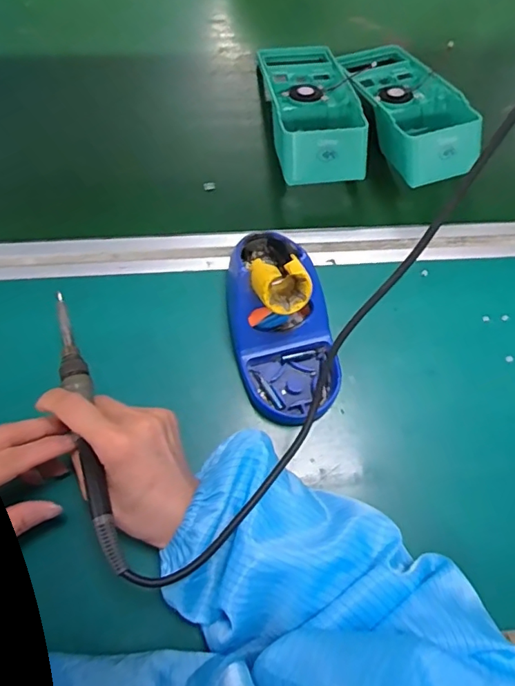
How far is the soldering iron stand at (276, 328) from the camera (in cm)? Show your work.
Opposite edges: (257, 232), (300, 425)
Real span parallel to the image plane ≈ 15.3 cm
Span in the image = √((300 − 257)² + (425 − 232)²) = 198 px
Focal length ≈ 510 px
Distance from the camera = focal length × real span ÷ span in the image = 510 × 15.3 ÷ 198 = 39.4 cm
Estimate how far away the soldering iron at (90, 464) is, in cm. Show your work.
Opposite edges: (57, 292), (121, 575)
Real span parallel to the image plane ≈ 19.3 cm
Span in the image = √((121 − 57)² + (575 − 292)²) = 290 px
Distance from the camera = focal length × real span ÷ span in the image = 510 × 19.3 ÷ 290 = 33.9 cm
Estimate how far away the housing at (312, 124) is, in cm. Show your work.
Opposite edges: (302, 47), (331, 183)
Real span parallel to the image plane ≈ 13.7 cm
Span in the image = √((331 − 302)² + (183 − 47)²) = 139 px
Distance from the camera = focal length × real span ÷ span in the image = 510 × 13.7 ÷ 139 = 50.3 cm
